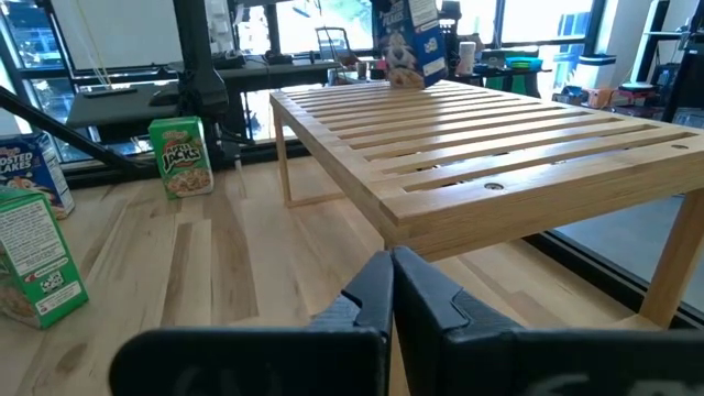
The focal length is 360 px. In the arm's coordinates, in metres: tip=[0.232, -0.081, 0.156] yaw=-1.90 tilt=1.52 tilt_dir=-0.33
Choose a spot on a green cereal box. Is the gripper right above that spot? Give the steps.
Green cereal box: pixel (42, 290)
Going straight down, the gripper lands: below the picture
Gap right in the picture ≈ -0.301 m
Gap up in the picture ≈ 0.167 m
Picture right, in the arm's axes = (cos(yaw), sin(yaw)) = (cos(-1.90), sin(-1.90)) = (-0.323, -0.946)
Picture up, in the arm's axes = (-sin(yaw), cos(yaw)) = (0.946, -0.323)
Move = gap right · picture right + gap up · picture up = -0.301 · (-0.323, -0.946) + 0.167 · (0.946, -0.323) = (0.255, 0.231) m
New position = tip + move = (0.232, -0.081) + (0.255, 0.231) = (0.487, 0.150) m
Length of the move = √(0.255² + 0.231²) = 0.344 m
Lined up (within 0.02 m)? 0.344 ≥ 0.02, so no
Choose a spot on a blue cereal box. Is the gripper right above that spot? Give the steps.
Blue cereal box: pixel (411, 40)
Going straight down, the gripper lands: below the picture
Gap right in the picture ≈ 0.057 m
Gap up in the picture ≈ 0.388 m
Picture right, in the arm's axes = (cos(yaw), sin(yaw)) = (cos(-1.90), sin(-1.90)) = (-0.323, -0.946)
Picture up, in the arm's axes = (-sin(yaw), cos(yaw)) = (0.946, -0.323)
Move = gap right · picture right + gap up · picture up = 0.057 · (-0.323, -0.946) + 0.388 · (0.946, -0.323) = (0.349, -0.179) m
New position = tip + move = (0.232, -0.081) + (0.349, -0.179) = (0.581, -0.260) m
Length of the move = √(0.349² + (-0.179)²) = 0.392 m
Lined up (within 0.02 m)? 0.392 ≥ 0.02, so no
